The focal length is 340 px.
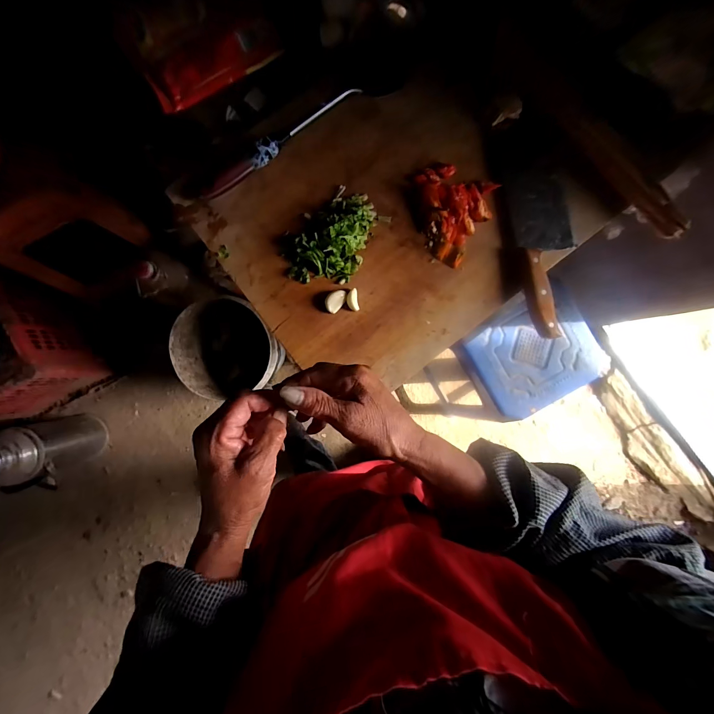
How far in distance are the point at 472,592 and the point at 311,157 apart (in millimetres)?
496

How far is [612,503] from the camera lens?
130.4 cm

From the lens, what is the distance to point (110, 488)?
3.876 feet

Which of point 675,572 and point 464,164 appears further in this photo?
point 464,164

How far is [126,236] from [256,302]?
787 millimetres

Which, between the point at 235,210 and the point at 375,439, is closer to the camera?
the point at 375,439

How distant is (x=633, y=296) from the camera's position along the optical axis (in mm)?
881

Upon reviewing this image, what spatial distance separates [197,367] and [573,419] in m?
1.374

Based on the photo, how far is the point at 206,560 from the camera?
0.252 m

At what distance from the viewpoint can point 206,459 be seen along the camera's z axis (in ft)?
0.813

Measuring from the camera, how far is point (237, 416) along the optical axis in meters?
0.261

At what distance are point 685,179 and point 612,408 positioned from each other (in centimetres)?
98.0

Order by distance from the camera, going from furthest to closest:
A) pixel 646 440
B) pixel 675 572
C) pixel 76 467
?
1. pixel 646 440
2. pixel 76 467
3. pixel 675 572

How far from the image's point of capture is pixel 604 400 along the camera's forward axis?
128.8cm

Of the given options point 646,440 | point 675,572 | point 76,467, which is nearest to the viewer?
point 675,572

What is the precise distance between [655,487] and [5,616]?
2.336 m

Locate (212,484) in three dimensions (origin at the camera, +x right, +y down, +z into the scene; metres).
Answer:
(-0.107, 0.094, 0.249)

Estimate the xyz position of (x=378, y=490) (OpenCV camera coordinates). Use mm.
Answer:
(26, 160, 404)

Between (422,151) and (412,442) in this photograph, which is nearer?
(412,442)

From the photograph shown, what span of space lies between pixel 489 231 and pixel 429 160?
0.126 metres

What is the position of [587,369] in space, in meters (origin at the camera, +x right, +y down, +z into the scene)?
(0.545, 0.030, 0.797)

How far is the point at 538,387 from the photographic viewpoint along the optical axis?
793mm

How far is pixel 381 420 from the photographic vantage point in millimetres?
267
